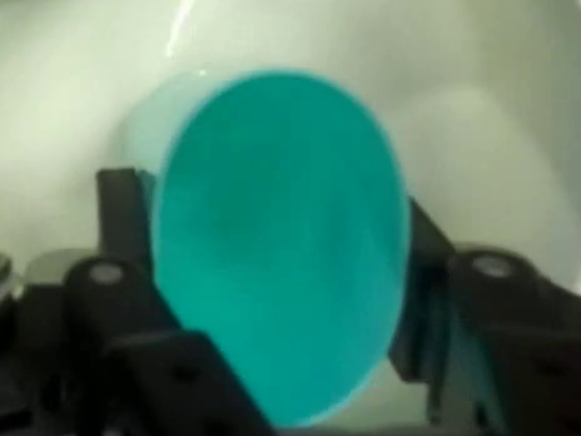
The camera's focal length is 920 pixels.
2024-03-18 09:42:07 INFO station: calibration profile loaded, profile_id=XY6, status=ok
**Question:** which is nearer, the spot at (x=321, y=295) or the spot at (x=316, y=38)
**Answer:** The spot at (x=321, y=295), I think.

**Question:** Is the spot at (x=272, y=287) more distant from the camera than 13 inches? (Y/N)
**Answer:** N.

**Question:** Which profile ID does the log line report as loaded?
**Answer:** XY6

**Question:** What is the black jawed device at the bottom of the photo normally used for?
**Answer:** Grasping and holding objects

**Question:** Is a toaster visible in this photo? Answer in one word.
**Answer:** No

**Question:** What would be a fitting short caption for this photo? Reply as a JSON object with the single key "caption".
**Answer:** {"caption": "A teal, oval-looking object between black gripper jaws above a pale surface"}

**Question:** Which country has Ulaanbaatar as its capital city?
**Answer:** Ulaanbaatar is the capital of Mongolia.

